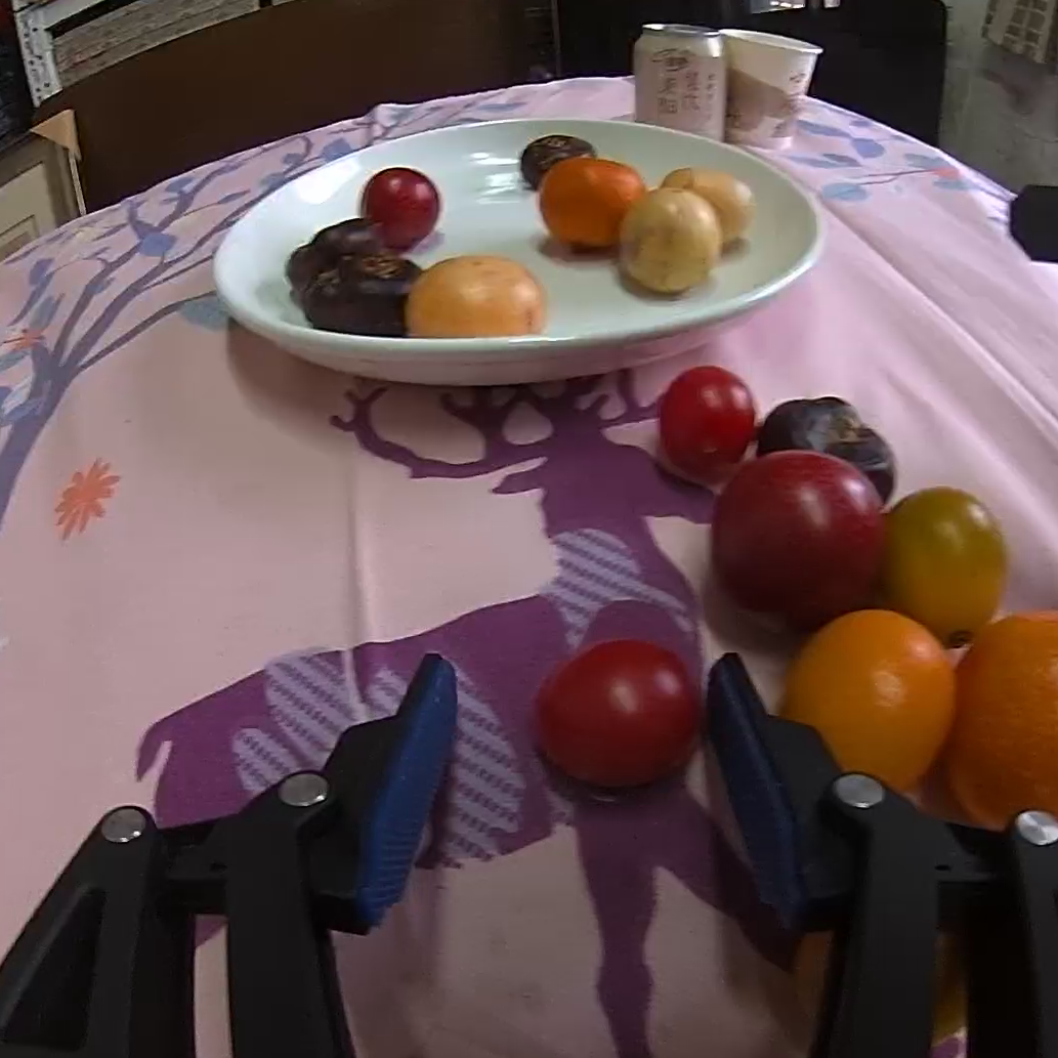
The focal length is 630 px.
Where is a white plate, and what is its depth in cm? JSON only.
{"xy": [262, 251], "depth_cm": 23.6}
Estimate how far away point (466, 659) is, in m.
0.14
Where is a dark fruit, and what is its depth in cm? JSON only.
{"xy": [836, 430], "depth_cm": 16.0}
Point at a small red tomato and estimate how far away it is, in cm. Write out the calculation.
Position in the image: (618, 712)
Opposite edges: (535, 715), (701, 715)
Apparent size = 701 − 535 = 166 px
Physical size ≈ 3.2 cm
Depth = focal length × physical size / apparent size = 630 × 3.2 / 166 = 12.1 cm
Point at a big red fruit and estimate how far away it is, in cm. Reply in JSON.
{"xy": [797, 538], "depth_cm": 12.2}
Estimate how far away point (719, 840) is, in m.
0.11
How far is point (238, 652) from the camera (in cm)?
14.0
